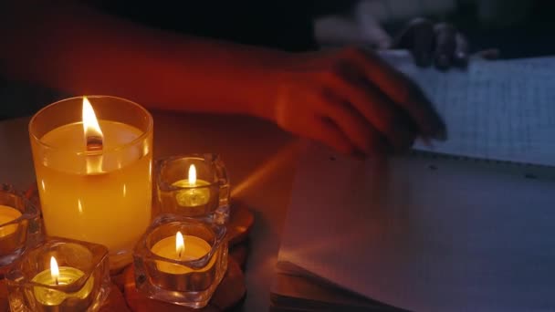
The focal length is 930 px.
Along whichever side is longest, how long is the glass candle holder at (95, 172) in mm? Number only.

105

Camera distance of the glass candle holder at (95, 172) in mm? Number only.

543

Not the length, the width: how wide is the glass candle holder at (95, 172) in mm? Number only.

71

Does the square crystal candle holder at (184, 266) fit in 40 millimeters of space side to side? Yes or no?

No.

